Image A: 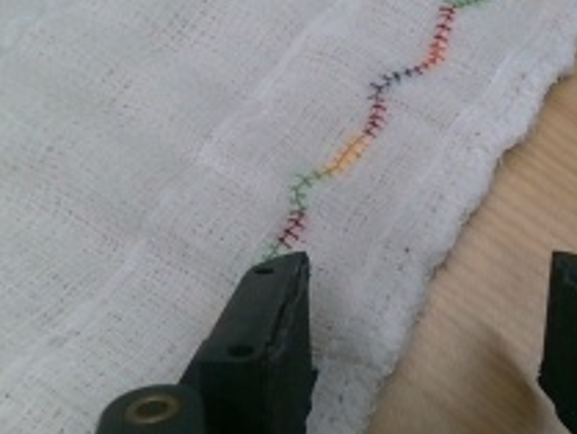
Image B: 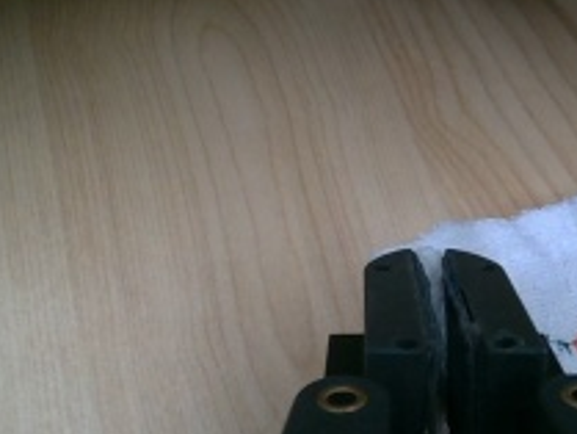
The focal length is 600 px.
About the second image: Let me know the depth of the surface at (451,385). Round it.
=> around 9 cm
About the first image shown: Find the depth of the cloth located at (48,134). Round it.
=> around 11 cm
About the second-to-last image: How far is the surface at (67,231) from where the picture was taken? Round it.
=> around 10 cm
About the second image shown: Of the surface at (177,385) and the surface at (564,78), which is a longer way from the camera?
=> the surface at (564,78)
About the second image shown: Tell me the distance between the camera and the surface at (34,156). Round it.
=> around 16 cm
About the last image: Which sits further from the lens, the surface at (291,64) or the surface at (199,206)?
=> the surface at (291,64)
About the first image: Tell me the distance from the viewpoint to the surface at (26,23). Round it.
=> around 14 cm
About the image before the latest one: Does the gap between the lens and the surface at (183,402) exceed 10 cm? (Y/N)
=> N
